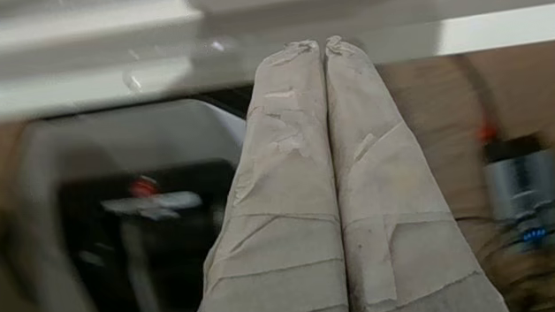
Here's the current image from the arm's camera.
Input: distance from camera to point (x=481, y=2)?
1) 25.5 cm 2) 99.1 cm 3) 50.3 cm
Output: 1)
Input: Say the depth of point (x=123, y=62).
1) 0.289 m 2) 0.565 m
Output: 1)
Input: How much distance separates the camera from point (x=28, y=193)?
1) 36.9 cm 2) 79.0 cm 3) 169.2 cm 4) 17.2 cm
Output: 2)
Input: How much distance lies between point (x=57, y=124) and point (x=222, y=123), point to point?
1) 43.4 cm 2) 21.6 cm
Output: 2)
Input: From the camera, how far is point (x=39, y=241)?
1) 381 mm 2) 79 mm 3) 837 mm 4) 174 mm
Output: 3)
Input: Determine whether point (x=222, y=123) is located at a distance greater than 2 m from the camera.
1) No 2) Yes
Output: 1)
